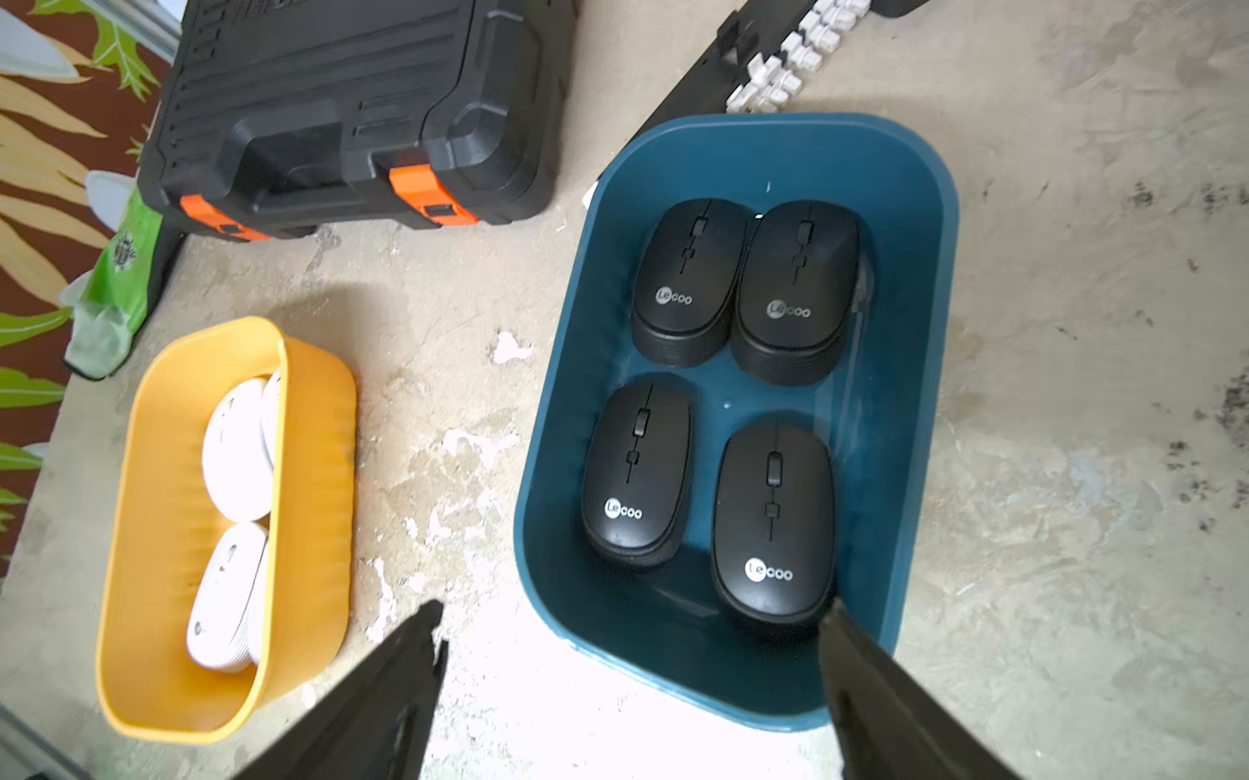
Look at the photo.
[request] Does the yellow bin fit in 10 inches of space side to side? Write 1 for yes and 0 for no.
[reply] 1
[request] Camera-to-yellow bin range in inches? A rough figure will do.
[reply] 12 inches
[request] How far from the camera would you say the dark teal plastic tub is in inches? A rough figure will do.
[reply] 9 inches
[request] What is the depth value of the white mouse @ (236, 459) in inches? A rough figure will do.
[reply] 13 inches
